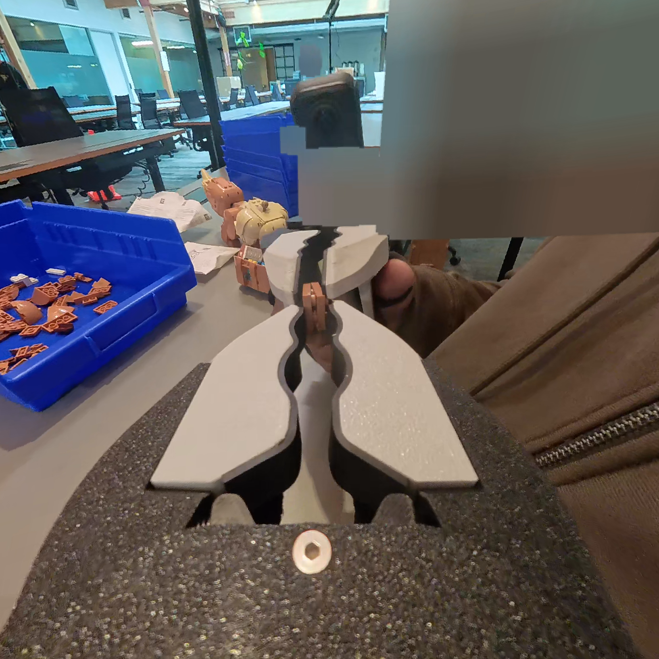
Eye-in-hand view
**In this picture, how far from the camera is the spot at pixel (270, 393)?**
About 8 cm.

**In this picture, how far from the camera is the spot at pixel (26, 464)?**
About 23 cm.

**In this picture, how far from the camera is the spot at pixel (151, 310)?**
About 33 cm.

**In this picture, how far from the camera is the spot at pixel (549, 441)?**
About 14 cm.

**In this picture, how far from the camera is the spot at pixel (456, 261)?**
About 217 cm.

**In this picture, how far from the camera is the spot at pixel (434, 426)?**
About 8 cm.

